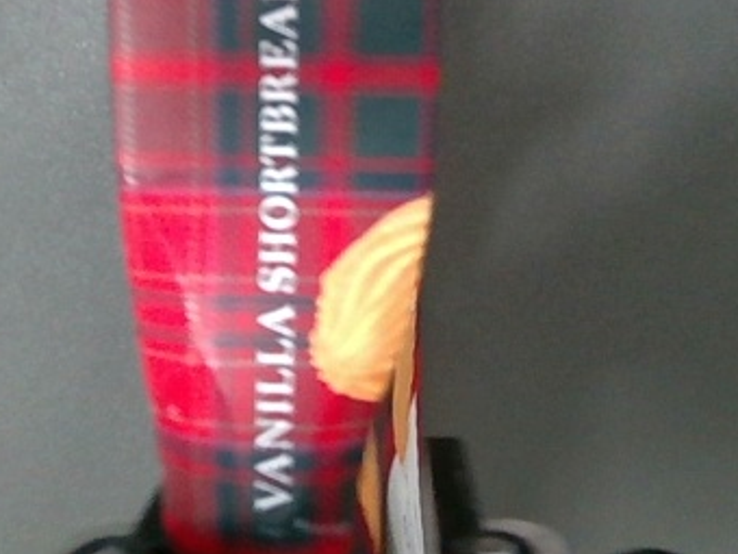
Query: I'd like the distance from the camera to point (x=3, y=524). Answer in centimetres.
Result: Roughly 23.1 cm.
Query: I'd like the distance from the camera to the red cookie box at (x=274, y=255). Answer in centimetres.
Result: Roughly 10.3 cm.
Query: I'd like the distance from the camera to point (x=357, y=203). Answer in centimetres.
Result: Roughly 10.2 cm.
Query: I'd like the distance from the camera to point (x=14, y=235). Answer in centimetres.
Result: Roughly 20.6 cm.
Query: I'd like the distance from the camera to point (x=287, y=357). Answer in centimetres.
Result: Roughly 10.7 cm.
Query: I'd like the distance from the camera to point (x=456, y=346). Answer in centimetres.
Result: Roughly 21.6 cm.
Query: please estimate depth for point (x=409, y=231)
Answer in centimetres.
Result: Its depth is about 10.3 cm.
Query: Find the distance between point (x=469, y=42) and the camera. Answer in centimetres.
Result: Approximately 19.3 cm.
